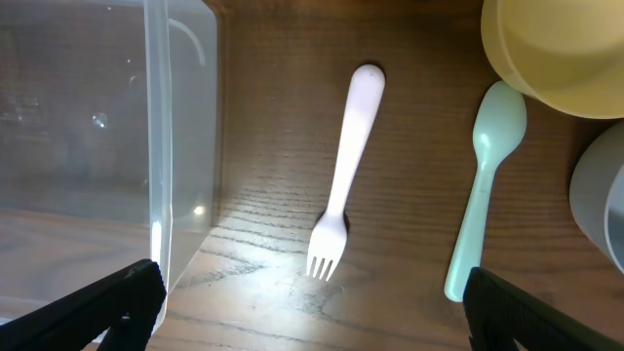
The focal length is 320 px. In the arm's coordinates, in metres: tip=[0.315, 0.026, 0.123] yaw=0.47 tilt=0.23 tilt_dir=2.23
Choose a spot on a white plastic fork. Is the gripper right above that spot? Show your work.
White plastic fork: at (343, 167)
Where the gripper would land: (318, 186)
Gap right in the picture ≈ 0.018 m
Gap up in the picture ≈ 0.015 m
Picture right, in the arm's axes = (cos(yaw), sin(yaw)) = (cos(0.47), sin(0.47)) = (0.892, 0.453)
Picture up, in the arm's axes = (-sin(yaw), cos(yaw)) = (-0.453, 0.892)
Move = gap right × picture right + gap up × picture up = 0.018 × (0.892, 0.453) + 0.015 × (-0.453, 0.892) = (0.009, 0.022) m
Target = tip + move = (0.315, 0.026) + (0.009, 0.022) = (0.324, 0.048) m
Length of the move = √(0.009² + 0.022²) = 0.024 m
Lined up (within 0.02 m)? 0.024 ≥ 0.02, so no
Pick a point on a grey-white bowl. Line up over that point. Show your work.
Grey-white bowl: at (603, 211)
Where the gripper would land: (318, 186)
Gap right in the picture ≈ 0.159 m
Gap up in the picture ≈ 0.000 m
Picture right, in the arm's axes = (cos(yaw), sin(yaw)) = (cos(0.47), sin(0.47)) = (0.892, 0.453)
Picture up, in the arm's axes = (-sin(yaw), cos(yaw)) = (-0.453, 0.892)
Move = gap right × picture right + gap up × picture up = 0.159 × (0.892, 0.453) + 0.000 × (-0.453, 0.892) = (0.142, 0.072) m
Target = tip + move = (0.315, 0.026) + (0.142, 0.072) = (0.457, 0.098) m
Length of the move = √(0.142² + 0.072²) = 0.159 m
Lined up before moving (within 0.02 m)? 0.159 ≥ 0.02, so no
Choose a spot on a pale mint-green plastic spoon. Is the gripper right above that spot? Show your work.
Pale mint-green plastic spoon: at (485, 185)
Where the gripper would land: (318, 186)
Gap right in the picture ≈ 0.114 m
Gap up in the picture ≈ 0.004 m
Picture right, in the arm's axes = (cos(yaw), sin(yaw)) = (cos(0.47), sin(0.47)) = (0.892, 0.453)
Picture up, in the arm's axes = (-sin(yaw), cos(yaw)) = (-0.453, 0.892)
Move = gap right × picture right + gap up × picture up = 0.114 × (0.892, 0.453) + 0.004 × (-0.453, 0.892) = (0.100, 0.055) m
Target = tip + move = (0.315, 0.026) + (0.100, 0.055) = (0.415, 0.081) m
Length of the move = √(0.100² + 0.055²) = 0.114 m
Lined up (within 0.02 m)? 0.114 ≥ 0.02, so no
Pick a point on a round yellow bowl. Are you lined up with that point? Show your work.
Round yellow bowl: at (556, 49)
Where the gripper would land: (318, 186)
Gap right in the picture ≈ 0.149 m
Gap up in the picture ≈ 0.093 m
Picture right, in the arm's axes = (cos(yaw), sin(yaw)) = (cos(0.47), sin(0.47)) = (0.892, 0.453)
Picture up, in the arm's axes = (-sin(yaw), cos(yaw)) = (-0.453, 0.892)
Move = gap right × picture right + gap up × picture up = 0.149 × (0.892, 0.453) + 0.093 × (-0.453, 0.892) = (0.091, 0.150) m
Target = tip + move = (0.315, 0.026) + (0.091, 0.150) = (0.406, 0.176) m
Length of the move = √(0.091² + 0.150²) = 0.175 m
Lined up (within 0.02 m)? 0.175 ≥ 0.02, so no
